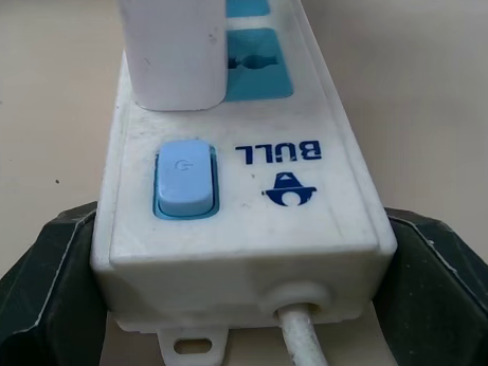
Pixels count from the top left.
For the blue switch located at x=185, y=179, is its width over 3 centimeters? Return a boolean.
False
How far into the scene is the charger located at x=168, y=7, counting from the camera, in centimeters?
8.2 centimeters.
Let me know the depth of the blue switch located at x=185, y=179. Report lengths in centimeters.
8.1 centimeters.
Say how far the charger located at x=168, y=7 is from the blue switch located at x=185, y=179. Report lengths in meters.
0.034 meters.
